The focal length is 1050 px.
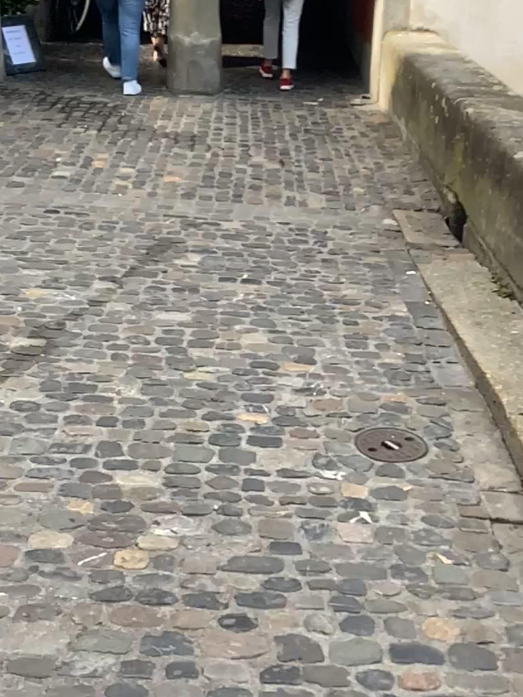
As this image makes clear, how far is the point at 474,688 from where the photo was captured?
2219mm

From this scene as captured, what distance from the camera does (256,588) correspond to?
2.51 m

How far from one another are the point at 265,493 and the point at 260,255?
217cm

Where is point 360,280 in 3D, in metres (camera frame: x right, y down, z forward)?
(0.44, -0.30, 4.69)

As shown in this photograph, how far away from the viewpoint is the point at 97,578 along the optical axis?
250 centimetres

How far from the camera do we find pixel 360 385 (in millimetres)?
3647

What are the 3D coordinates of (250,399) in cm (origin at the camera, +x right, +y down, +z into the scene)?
(-3, 17, 348)

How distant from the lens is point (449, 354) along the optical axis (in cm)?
393

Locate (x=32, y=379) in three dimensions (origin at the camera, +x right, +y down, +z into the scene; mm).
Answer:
(-758, 105, 3506)

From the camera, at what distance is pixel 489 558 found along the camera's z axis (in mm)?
2694

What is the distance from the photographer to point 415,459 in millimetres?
3170

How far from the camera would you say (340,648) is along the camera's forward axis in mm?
2323

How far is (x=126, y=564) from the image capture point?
2.57 m
